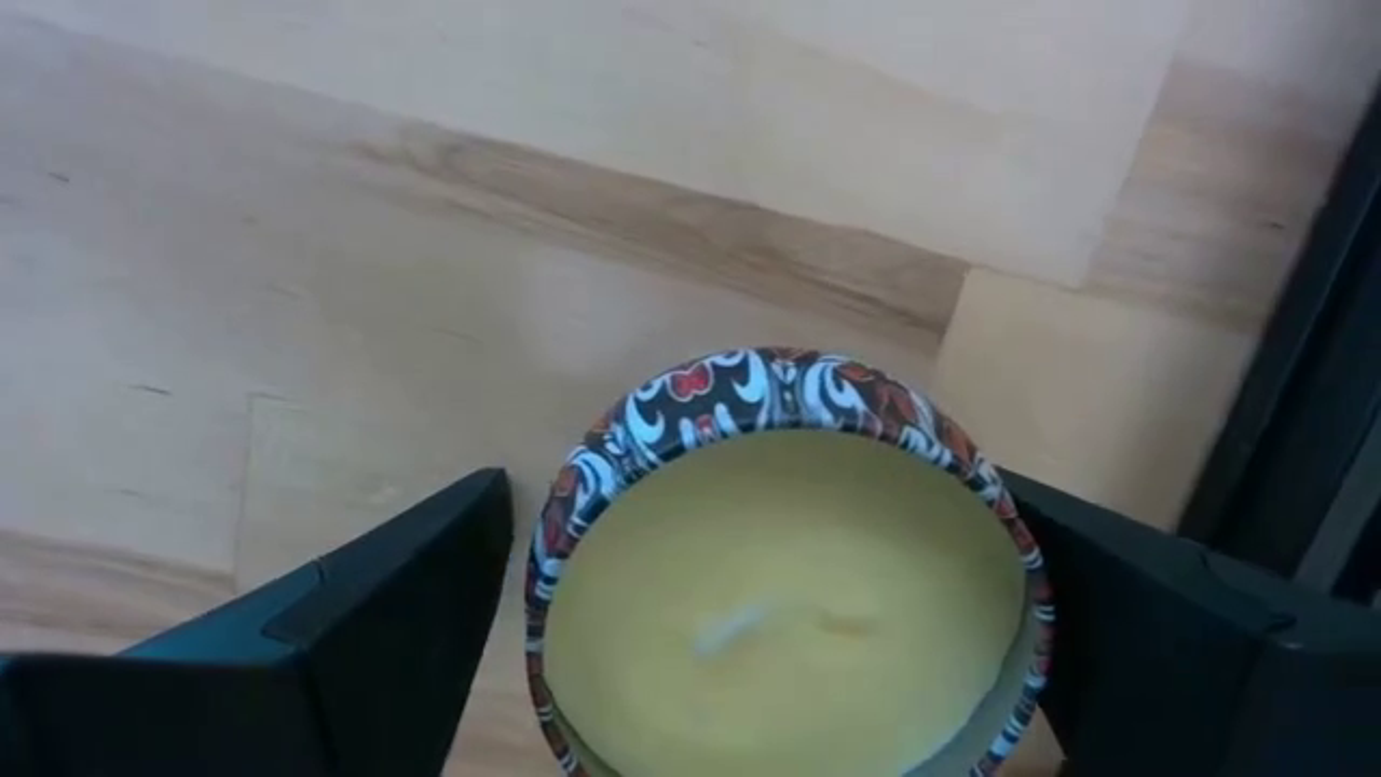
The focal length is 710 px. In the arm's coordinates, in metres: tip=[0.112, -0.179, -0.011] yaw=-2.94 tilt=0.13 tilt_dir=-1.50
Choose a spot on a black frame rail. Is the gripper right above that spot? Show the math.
Black frame rail: at (1317, 411)
Where the gripper would land: (755, 507)
Gap right in the image ≈ 0.077 m
Gap up in the image ≈ 0.018 m
Image right, in the arm's axes = (cos(yaw), sin(yaw)) = (cos(-2.94), sin(-2.94)) = (-0.980, -0.200)
Image up, in the arm's axes = (-sin(yaw), cos(yaw)) = (0.200, -0.980)
Move = gap right × image right + gap up × image up = 0.077 × (-0.980, -0.200) + 0.018 × (0.200, -0.980) = (-0.072, -0.033) m
Goal = tip + move = (0.112, -0.179) + (-0.072, -0.033) = (0.040, -0.212) m
Length of the move = √((-0.072)² + (-0.033)²) = 0.079 m
Lined up (within 0.02 m)? 0.079 ≥ 0.02, so no
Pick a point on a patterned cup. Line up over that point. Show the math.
Patterned cup: at (788, 570)
Where the gripper would land: (755, 507)
Gap right in the image ≈ 0.001 m
Gap up in the image ≈ 0.005 m, ignoring height (the point only appears below the landing spot because of the viewpoint)
Image right, in the arm's axes = (cos(yaw), sin(yaw)) = (cos(-2.94), sin(-2.94)) = (-0.980, -0.200)
Image up, in the arm's axes = (-sin(yaw), cos(yaw)) = (0.200, -0.980)
Move = gap right × image right + gap up × image up = 0.001 × (-0.980, -0.200) + 0.005 × (0.200, -0.980) = (0.000, -0.005) m
Goal = tip + move = (0.112, -0.179) + (0.000, -0.005) = (0.112, -0.184) m
Length of the move = √(0.000² + (-0.005)²) = 0.005 m
Lined up to begin with (within 0.02 m)? 0.005 < 0.02, so yes
